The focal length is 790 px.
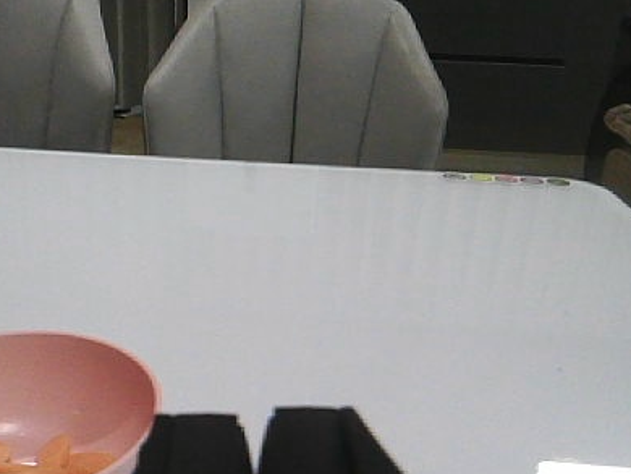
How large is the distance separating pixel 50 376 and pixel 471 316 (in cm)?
31.2

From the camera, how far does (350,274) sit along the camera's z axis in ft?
2.108

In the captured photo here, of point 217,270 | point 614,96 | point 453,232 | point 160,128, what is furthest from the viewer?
point 614,96

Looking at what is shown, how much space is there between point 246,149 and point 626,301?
78.3 centimetres

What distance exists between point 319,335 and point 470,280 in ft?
0.518

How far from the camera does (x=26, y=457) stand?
39.2cm

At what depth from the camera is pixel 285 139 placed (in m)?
1.319

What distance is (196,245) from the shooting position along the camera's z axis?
0.676m

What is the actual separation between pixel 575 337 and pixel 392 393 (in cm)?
16.0

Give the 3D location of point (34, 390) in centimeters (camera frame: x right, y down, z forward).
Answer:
(-14.5, 8.0, 40.0)

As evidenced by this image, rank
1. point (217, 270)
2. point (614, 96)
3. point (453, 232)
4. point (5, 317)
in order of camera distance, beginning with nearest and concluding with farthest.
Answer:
1. point (5, 317)
2. point (217, 270)
3. point (453, 232)
4. point (614, 96)

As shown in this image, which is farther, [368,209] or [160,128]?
[160,128]

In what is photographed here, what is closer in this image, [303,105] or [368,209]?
[368,209]

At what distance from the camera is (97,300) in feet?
1.866

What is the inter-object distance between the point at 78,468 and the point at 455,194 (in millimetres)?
557

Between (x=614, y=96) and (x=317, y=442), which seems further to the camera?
(x=614, y=96)

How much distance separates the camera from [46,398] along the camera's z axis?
15.76 inches

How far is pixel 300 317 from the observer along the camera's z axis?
0.567 meters

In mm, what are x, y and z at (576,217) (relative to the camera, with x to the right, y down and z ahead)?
(248, -18, 796)

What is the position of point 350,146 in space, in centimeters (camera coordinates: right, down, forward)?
(5.5, -14.5, 129.3)

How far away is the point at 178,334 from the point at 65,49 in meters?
0.876

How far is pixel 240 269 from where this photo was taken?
25.09 inches

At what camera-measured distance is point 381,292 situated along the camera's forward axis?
2.018 feet
